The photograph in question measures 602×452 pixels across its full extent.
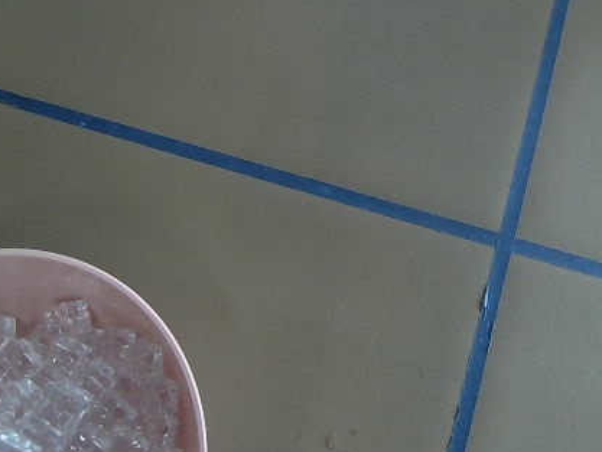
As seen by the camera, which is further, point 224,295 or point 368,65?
point 368,65

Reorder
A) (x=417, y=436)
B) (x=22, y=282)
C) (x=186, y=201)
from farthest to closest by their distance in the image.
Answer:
(x=186, y=201) > (x=417, y=436) > (x=22, y=282)

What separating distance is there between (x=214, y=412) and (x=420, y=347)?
132 millimetres

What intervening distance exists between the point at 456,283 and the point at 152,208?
0.661 ft

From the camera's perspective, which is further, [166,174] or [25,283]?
[166,174]

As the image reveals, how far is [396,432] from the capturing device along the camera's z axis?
0.408 m

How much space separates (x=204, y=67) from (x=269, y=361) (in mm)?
202

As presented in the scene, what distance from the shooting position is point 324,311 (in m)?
0.422

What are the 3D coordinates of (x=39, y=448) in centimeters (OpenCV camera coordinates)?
(-13.7, 11.6, 35.7)

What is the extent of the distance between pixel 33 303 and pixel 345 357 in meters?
0.186

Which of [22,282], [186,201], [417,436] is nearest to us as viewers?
[22,282]

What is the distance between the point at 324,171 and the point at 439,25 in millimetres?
133

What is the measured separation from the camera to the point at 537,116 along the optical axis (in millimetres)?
445

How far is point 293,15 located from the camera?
46.0 centimetres

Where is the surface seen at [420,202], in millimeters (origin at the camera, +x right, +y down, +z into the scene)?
(78, -15, 435)

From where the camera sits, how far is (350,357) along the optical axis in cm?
41.6

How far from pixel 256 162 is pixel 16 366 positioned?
18.7 centimetres

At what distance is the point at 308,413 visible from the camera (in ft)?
1.346

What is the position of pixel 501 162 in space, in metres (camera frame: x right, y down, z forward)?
(0.133, -0.042, 0.439)

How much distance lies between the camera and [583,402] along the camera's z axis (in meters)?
0.410

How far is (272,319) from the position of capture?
42.1cm

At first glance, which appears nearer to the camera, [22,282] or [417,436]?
[22,282]

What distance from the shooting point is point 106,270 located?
1.404 feet
